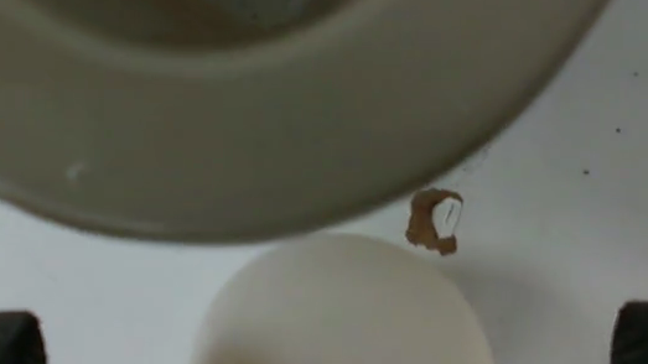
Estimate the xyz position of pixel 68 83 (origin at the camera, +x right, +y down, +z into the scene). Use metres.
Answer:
(-0.019, -0.007, 0.083)

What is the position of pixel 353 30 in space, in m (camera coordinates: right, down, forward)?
(0.002, -0.011, 0.083)

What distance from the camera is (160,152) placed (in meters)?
0.082

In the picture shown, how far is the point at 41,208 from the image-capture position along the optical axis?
8.2cm

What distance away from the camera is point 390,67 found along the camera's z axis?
0.271ft

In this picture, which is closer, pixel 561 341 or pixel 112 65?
pixel 112 65

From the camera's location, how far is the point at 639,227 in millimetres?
173

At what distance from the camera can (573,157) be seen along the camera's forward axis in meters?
0.174

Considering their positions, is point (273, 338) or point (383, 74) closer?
point (383, 74)

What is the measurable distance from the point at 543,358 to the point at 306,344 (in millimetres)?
35

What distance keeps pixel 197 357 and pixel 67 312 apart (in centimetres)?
2.1

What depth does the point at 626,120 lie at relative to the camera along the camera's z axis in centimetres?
17.5

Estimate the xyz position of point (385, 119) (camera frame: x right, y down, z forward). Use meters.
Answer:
(0.005, -0.005, 0.082)

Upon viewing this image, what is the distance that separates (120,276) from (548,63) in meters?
0.104

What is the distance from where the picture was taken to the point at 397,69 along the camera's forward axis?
3.26 inches

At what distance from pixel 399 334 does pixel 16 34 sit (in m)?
0.100

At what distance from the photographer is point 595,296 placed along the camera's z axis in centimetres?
17.2

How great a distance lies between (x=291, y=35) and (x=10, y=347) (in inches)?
1.70

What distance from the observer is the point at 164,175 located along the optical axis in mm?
82

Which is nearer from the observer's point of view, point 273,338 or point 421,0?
point 421,0
